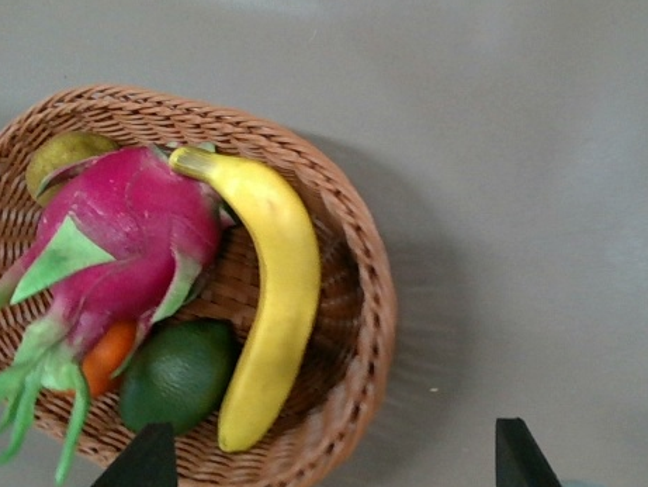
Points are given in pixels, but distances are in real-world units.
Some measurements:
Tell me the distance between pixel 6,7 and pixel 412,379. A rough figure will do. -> About 48 centimetres
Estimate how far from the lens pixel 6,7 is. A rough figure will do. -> About 50 centimetres
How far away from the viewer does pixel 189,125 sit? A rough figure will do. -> About 36 centimetres
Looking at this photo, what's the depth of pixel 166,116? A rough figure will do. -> About 36 centimetres
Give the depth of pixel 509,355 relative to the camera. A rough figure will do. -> About 34 centimetres
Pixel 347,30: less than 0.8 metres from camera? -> Yes
